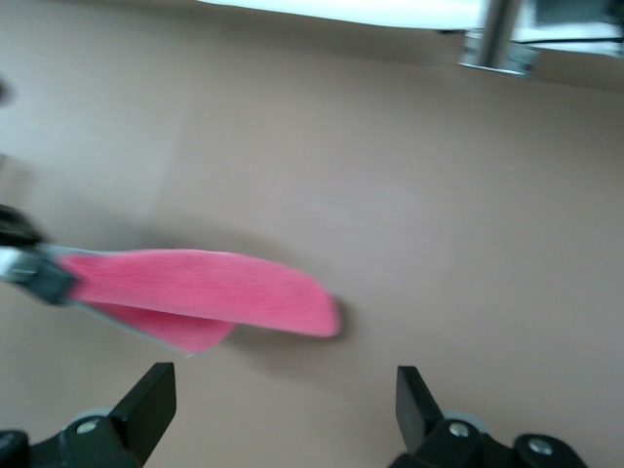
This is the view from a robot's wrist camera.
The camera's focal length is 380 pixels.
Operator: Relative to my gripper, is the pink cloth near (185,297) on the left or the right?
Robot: left
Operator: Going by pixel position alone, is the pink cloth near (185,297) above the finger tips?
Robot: yes
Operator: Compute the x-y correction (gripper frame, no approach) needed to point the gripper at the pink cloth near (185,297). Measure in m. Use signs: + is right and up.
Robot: (-0.117, -0.028)
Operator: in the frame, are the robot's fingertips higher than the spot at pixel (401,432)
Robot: yes
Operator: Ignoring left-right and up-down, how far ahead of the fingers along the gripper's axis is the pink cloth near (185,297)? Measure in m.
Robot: 0.216
